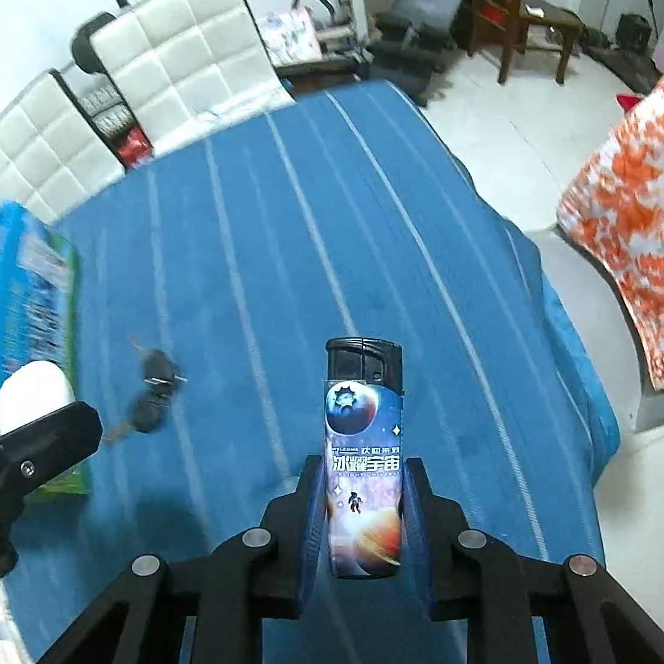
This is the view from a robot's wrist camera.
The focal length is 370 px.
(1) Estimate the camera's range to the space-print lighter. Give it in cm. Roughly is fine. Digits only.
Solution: 11
